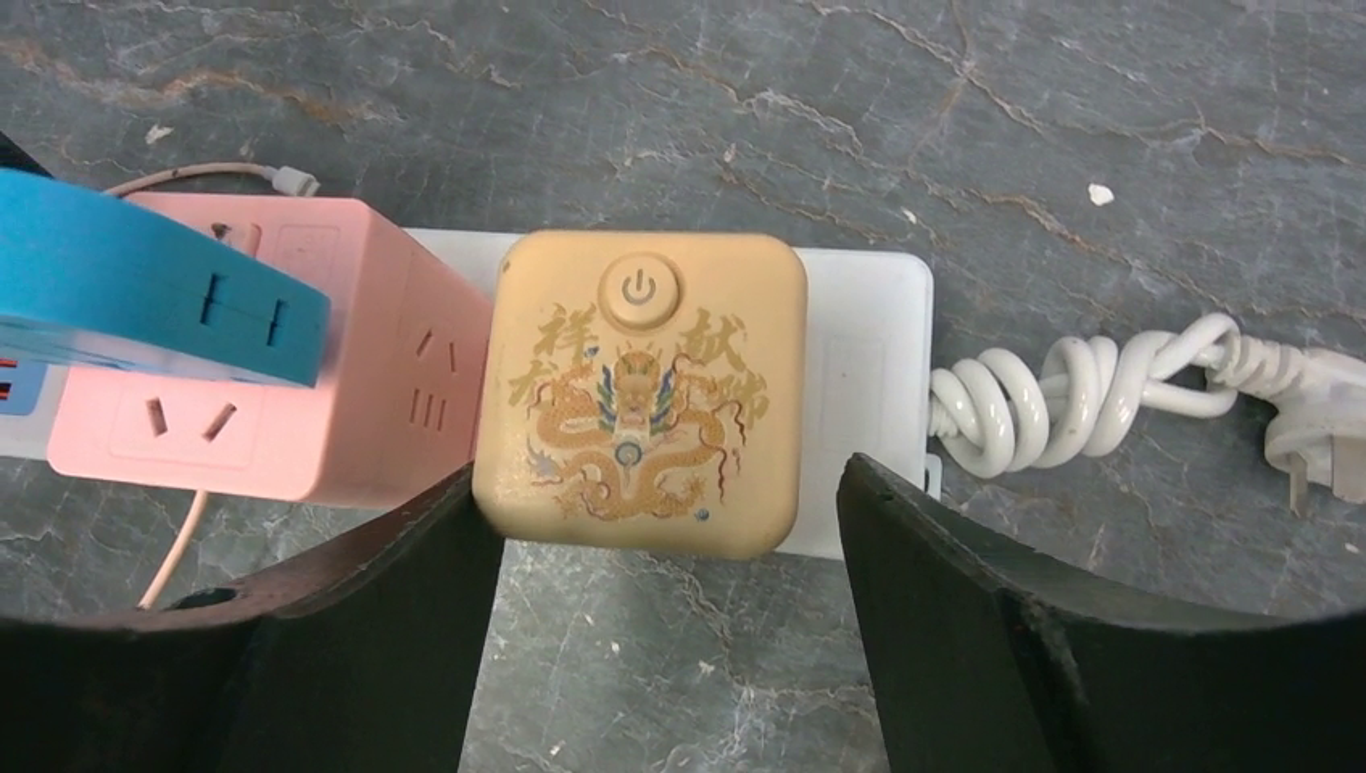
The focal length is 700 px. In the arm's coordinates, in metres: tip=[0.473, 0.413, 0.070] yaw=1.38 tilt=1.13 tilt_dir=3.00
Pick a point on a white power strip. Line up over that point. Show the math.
White power strip: pixel (870, 301)
Going straight down, the gripper lands at: (672, 467)
Error right in the image ≈ 0.048 m
Error up in the image ≈ 0.044 m
Image right, in the arm's axes = (cos(yaw), sin(yaw)) = (cos(1.38), sin(1.38)) = (0.190, 0.982)
Image up, in the arm's axes = (-sin(yaw), cos(yaw)) = (-0.982, 0.190)
Move = error right × image right + error up × image up = 0.048 × (0.190, 0.982) + 0.044 × (-0.982, 0.190) = (-0.034, 0.055) m
New position = tip + move = (0.473, 0.413) + (-0.034, 0.055) = (0.439, 0.468) m
Length of the move = √((-0.034)² + 0.055²) = 0.065 m
Lined up before moving (within 0.02 m)? 0.065 ≥ 0.02, so no
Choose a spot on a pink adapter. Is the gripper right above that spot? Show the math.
Pink adapter: pixel (348, 443)
Going straight down, the gripper lands at: (672, 467)
Error right in the image ≈ -0.057 m
Error up in the image ≈ 0.002 m
Image right, in the arm's axes = (cos(yaw), sin(yaw)) = (cos(1.38), sin(1.38)) = (0.190, 0.982)
Image up, in the arm's axes = (-sin(yaw), cos(yaw)) = (-0.982, 0.190)
Move = error right × image right + error up × image up = -0.057 × (0.190, 0.982) + 0.002 × (-0.982, 0.190) = (-0.013, -0.056) m
New position = tip + move = (0.473, 0.413) + (-0.013, -0.056) = (0.460, 0.357) m
Length of the move = √((-0.013)² + (-0.056)²) = 0.057 m
Lined up (within 0.02 m)? 0.057 ≥ 0.02, so no
